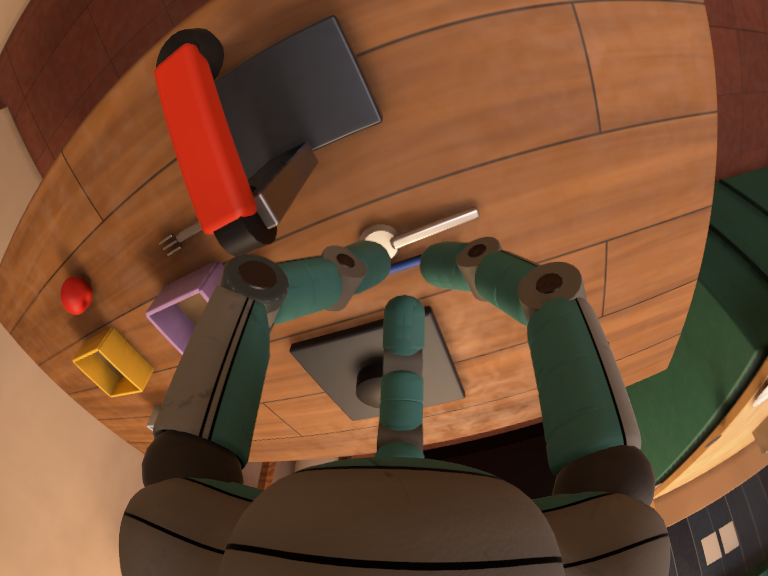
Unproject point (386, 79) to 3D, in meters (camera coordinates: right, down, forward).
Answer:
(0.002, -0.159, 0.219)

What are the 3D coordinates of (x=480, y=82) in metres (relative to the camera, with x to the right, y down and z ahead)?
(0.075, -0.160, 0.217)

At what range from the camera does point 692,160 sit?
0.229 meters

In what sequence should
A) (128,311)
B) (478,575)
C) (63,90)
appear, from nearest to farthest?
(478,575), (128,311), (63,90)

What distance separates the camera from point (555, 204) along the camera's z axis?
0.278m

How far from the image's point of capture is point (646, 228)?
0.936ft

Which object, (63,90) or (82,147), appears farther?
(63,90)

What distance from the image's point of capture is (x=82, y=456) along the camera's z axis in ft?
2.883

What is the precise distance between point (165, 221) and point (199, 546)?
0.346 meters

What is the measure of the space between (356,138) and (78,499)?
5.578ft

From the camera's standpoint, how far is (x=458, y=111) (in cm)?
23.3

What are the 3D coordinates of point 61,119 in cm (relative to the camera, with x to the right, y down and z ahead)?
(-137.6, -71.9, 79.8)

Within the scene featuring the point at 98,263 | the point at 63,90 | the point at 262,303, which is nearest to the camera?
the point at 262,303

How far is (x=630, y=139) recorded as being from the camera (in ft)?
0.753

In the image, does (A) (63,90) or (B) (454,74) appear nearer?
(B) (454,74)

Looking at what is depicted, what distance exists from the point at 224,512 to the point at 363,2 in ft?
0.928

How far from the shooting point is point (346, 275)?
0.125 m

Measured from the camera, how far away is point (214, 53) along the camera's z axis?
0.125 m

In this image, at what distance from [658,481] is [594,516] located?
1.884 meters

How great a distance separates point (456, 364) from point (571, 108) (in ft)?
1.071

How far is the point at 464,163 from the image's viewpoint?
0.853 feet

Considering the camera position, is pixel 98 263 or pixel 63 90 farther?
pixel 63 90

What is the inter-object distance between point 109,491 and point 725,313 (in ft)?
7.692
